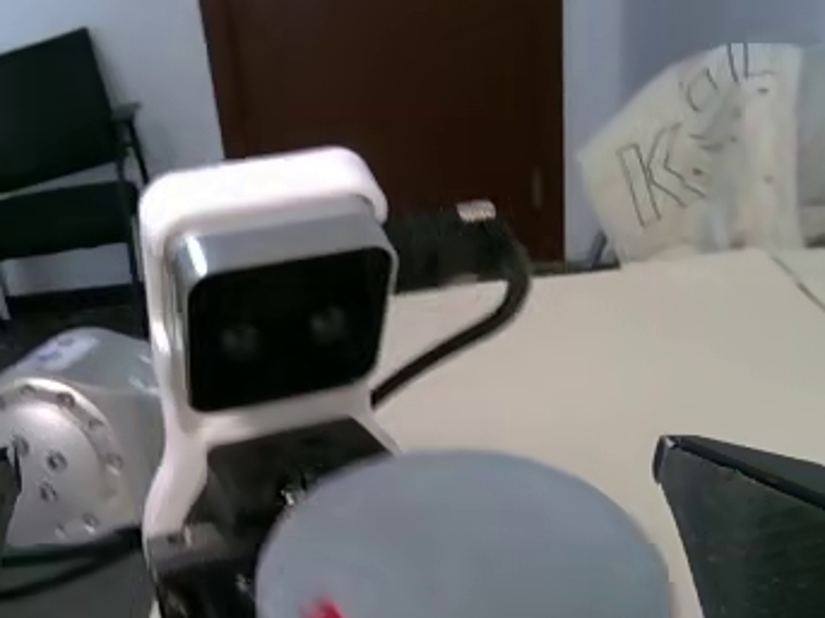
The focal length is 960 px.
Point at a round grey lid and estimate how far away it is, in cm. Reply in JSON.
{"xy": [467, 611], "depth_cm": 11.3}
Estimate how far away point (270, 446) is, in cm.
21.5
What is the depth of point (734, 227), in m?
1.171
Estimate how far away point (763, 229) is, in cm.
112.3
